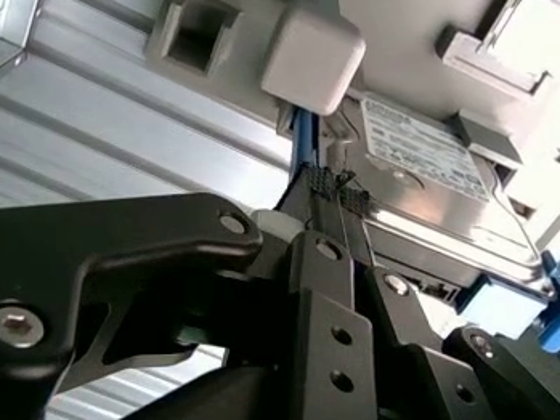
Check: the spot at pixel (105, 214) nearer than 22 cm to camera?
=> yep
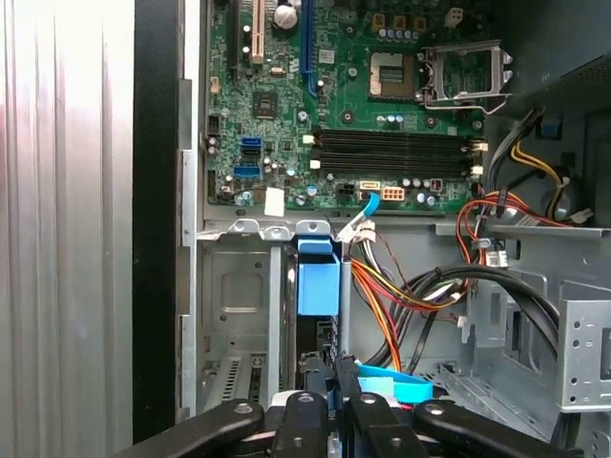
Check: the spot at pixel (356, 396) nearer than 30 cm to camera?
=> yep
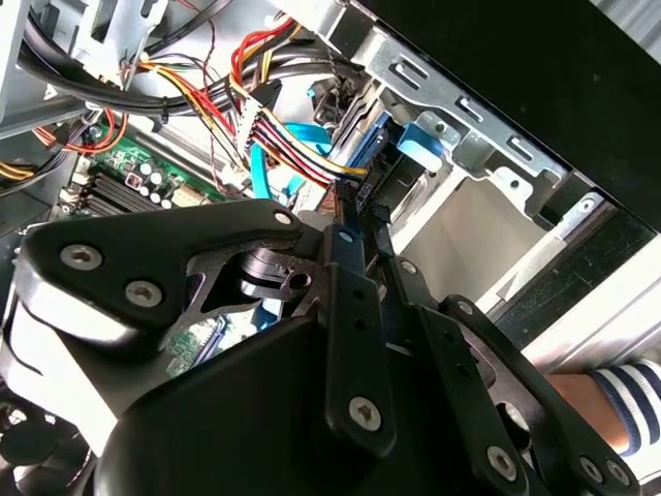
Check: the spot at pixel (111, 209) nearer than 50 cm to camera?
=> yep
